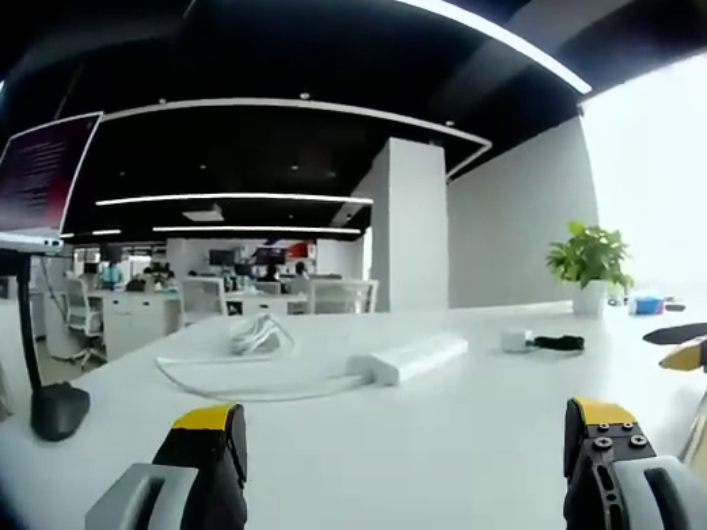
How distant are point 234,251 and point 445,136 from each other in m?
4.230

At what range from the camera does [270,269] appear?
519.3 centimetres

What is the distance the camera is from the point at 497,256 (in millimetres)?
3085

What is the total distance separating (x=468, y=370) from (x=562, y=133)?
2.917m

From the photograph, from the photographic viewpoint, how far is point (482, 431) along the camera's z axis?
0.189 m

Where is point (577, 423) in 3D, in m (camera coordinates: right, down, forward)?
(0.078, 0.058, 0.068)

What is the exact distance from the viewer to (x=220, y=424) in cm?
8.6

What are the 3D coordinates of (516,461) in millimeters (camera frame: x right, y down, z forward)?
(105, 135, 137)

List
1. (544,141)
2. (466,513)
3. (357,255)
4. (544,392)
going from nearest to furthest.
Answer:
(466,513), (544,392), (544,141), (357,255)

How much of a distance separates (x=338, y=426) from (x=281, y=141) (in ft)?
12.093

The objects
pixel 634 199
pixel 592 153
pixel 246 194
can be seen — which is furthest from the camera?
pixel 246 194

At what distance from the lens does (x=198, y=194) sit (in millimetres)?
4548

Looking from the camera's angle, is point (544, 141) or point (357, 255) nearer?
point (544, 141)

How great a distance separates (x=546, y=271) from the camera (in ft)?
7.770

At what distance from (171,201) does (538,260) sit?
5.818m

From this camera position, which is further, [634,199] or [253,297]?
[253,297]

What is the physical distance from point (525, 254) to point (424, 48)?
2281 mm

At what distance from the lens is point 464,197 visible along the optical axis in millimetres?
3735

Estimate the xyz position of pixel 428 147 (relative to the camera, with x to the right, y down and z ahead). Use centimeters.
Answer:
(86.8, -145.1, 320.9)

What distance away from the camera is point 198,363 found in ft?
1.245

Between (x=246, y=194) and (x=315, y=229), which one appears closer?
(x=246, y=194)

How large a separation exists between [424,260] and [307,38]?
8.367 ft

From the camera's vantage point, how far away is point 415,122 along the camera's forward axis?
2.803m
